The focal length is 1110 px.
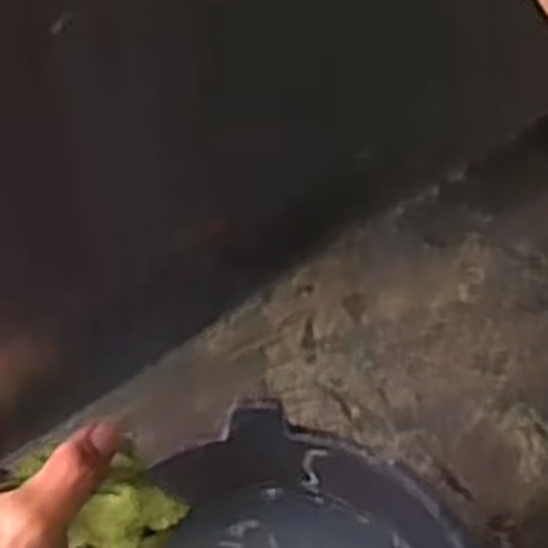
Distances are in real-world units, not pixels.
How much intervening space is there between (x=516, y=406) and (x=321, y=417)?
0.202 m

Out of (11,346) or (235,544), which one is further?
(235,544)

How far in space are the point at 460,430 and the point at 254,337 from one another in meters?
0.241

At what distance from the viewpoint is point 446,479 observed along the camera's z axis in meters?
1.095

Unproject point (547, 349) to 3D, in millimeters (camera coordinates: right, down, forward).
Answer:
(290, 81, 1193)

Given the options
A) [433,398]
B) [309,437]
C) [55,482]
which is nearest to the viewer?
[55,482]

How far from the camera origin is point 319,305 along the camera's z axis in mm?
1231

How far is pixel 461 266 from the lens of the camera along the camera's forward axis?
1251mm

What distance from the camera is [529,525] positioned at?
3.527ft

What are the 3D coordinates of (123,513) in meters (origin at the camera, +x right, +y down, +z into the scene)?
(-0.067, 0.106, 0.483)

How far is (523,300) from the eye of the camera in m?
1.224

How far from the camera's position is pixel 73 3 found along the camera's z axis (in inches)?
14.92

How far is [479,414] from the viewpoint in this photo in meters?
1.152

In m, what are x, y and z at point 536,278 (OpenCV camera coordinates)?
(0.287, 0.006, 1.233)

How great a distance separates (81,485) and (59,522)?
0.062 ft

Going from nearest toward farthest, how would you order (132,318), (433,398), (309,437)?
(132,318)
(309,437)
(433,398)

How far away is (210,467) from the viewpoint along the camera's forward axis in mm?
857

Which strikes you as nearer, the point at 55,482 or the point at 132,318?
the point at 55,482

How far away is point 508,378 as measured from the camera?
3.862 feet

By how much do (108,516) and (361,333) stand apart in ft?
2.446

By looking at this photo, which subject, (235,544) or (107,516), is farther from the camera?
(235,544)

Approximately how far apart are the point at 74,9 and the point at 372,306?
87.4 centimetres

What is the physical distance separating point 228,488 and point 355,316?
0.398 meters
